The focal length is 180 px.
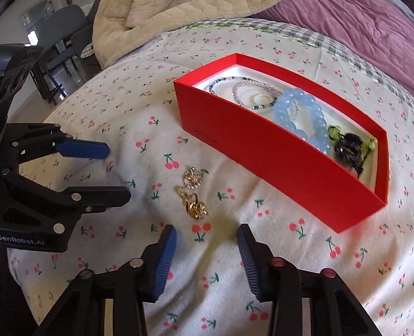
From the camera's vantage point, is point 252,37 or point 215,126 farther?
point 252,37

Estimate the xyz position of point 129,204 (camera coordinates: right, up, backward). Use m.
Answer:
(-0.065, -0.029, -0.137)

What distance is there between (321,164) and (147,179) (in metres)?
0.132

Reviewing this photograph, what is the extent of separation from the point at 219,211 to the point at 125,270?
8.0 centimetres

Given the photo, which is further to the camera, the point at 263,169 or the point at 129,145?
the point at 129,145

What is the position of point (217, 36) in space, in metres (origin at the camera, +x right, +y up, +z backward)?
(0.022, 0.286, -0.309)

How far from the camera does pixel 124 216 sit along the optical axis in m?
0.131

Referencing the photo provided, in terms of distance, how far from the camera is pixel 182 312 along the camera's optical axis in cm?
8.7

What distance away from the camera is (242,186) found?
0.138 m

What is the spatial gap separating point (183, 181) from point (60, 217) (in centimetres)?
9.8

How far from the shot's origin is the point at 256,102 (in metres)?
0.142

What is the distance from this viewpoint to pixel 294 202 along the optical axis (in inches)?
4.94

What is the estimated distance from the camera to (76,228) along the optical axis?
0.121 metres

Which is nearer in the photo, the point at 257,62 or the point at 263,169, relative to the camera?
the point at 263,169

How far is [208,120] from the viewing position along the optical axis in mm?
138

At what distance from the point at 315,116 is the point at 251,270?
12.8 cm

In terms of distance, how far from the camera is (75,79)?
1820 millimetres
